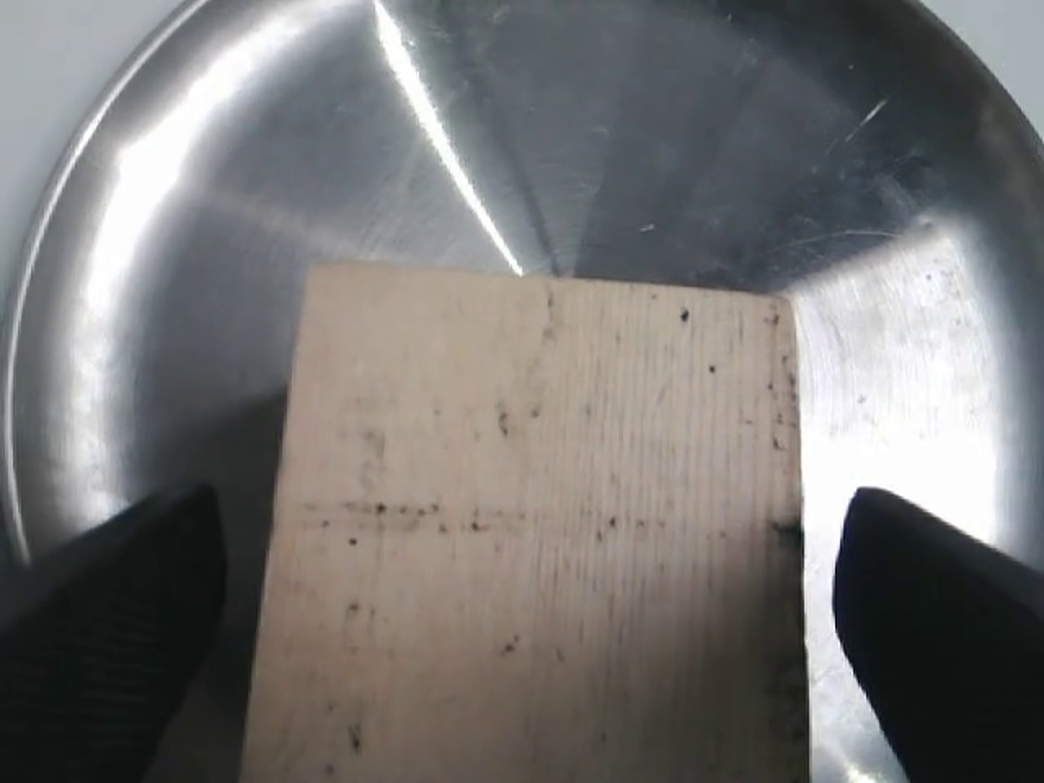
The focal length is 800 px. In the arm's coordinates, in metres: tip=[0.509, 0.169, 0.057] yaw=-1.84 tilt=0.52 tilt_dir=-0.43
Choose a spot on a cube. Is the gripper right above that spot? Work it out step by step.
Cube: pixel (539, 540)
Going straight down, the gripper lands at: (530, 584)
Gap right in the image ≈ 0.000 m
Gap up in the image ≈ 0.007 m
Image right, in the arm's axes = (cos(yaw), sin(yaw)) = (cos(-1.84), sin(-1.84)) = (-0.266, -0.964)
Image up, in the arm's axes = (-sin(yaw), cos(yaw)) = (0.964, -0.266)
Move = gap right × image right + gap up × image up = 0.000 × (-0.266, -0.964) + 0.007 × (0.964, -0.266) = (0.007, -0.002) m
Target = tip + move = (0.509, 0.169) + (0.007, -0.002) = (0.516, 0.167) m
Length of the move = √(0.007² + (-0.002)²) = 0.007 m
Lined up (within 0.02 m)? 0.007 < 0.02, so yes
